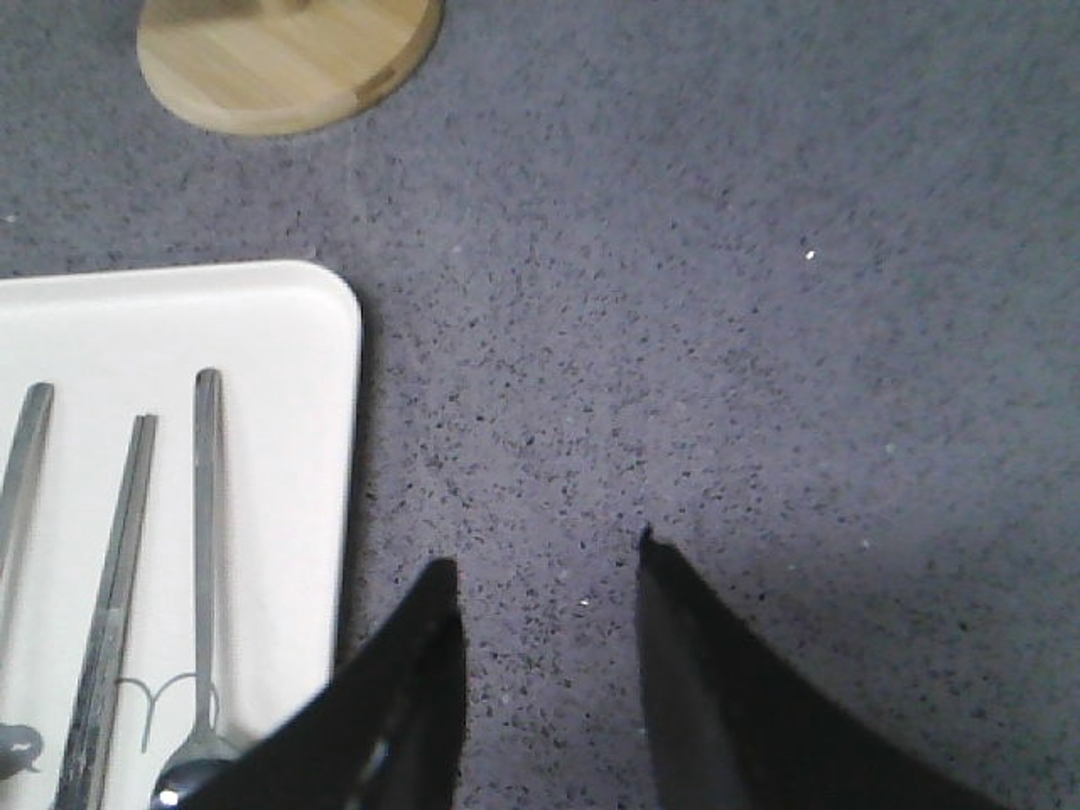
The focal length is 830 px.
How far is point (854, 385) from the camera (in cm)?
30.9
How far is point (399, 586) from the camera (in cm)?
28.7
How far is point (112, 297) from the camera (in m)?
0.34
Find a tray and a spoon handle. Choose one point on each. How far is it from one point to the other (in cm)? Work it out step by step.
Tray: at (122, 341), depth ~ 33.8 cm
Spoon handle: at (208, 383), depth ~ 32.5 cm
Gap across the image ~ 4.3 cm
Depth gap = 33.8 - 32.5 = 1.3 cm
Distance = sqrt(gap across the image**2 + depth gap**2) = sqrt(4.3**2 + 1.3**2) = 4.5 cm
